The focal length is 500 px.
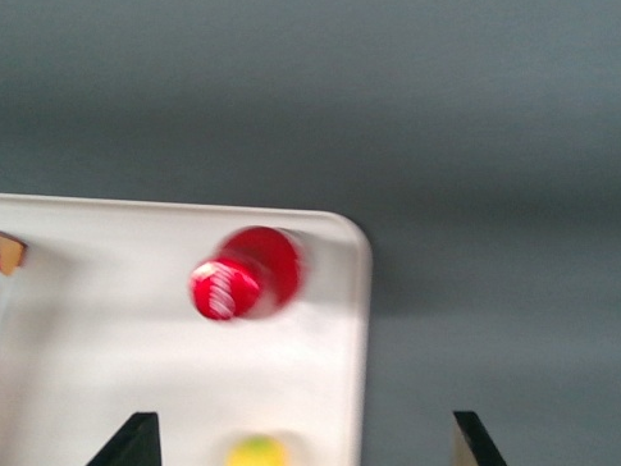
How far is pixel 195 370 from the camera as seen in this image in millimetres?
382

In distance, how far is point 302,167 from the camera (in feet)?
1.253

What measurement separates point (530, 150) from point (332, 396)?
244 mm

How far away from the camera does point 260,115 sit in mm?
384

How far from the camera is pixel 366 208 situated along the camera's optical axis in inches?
14.93

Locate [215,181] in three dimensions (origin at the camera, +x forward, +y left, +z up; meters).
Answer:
(0.384, 0.072, 0.040)

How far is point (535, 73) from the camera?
0.376m

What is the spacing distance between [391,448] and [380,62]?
0.299 meters

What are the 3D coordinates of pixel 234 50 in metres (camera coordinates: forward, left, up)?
(0.386, 0.058, 0.140)

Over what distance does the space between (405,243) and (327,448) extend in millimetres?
170

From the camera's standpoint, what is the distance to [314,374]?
0.377 meters

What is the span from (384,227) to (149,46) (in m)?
0.228

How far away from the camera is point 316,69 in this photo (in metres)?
0.383

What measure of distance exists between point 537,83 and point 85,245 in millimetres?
371

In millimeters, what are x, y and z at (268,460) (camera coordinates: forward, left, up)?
(339, 29, -159)

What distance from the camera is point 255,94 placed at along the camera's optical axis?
0.384 meters

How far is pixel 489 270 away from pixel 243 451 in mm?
225

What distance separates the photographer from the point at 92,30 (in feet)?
1.282
